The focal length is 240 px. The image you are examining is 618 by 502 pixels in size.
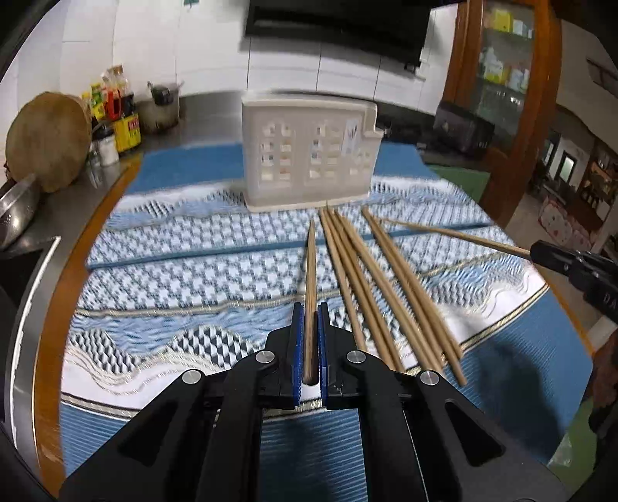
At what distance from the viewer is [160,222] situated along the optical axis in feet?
0.883

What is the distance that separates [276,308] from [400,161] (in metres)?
0.471

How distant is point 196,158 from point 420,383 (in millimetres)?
498

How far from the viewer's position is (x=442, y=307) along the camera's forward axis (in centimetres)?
22.3

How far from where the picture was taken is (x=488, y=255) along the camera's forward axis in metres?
0.301

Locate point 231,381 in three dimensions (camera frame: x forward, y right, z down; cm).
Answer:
(6.6, -2.6, 4.3)

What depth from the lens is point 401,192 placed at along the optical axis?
1.310 ft

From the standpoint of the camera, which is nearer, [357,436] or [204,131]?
[357,436]

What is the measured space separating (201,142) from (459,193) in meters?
0.683

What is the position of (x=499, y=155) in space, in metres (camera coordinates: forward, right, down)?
(0.894, 0.997, -0.499)

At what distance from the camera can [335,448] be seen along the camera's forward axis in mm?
122

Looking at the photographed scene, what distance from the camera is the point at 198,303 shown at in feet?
0.647

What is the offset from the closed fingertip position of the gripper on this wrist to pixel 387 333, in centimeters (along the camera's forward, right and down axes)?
(6.1, 6.7, 3.9)

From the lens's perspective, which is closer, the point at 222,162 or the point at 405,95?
the point at 222,162

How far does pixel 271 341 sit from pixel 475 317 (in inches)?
9.40

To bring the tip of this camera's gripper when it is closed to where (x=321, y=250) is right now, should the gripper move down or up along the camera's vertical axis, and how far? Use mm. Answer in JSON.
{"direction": "up", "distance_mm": 33}

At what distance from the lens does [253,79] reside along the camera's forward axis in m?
0.842

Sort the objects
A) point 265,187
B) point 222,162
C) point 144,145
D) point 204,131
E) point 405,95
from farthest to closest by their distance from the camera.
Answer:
point 405,95
point 204,131
point 144,145
point 222,162
point 265,187

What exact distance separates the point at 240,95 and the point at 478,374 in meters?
1.163

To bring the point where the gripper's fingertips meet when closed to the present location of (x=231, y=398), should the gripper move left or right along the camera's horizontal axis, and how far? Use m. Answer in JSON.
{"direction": "left", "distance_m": 0.024}

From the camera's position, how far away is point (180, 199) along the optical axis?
0.312 metres

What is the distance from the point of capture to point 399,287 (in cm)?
24.1

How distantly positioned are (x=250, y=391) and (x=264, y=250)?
201 mm

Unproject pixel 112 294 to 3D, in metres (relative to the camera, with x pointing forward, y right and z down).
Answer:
(0.180, -0.207, 0.047)

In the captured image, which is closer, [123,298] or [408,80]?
[123,298]

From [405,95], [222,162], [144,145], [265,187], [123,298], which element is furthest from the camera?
[405,95]

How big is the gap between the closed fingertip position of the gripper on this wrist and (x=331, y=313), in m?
0.084
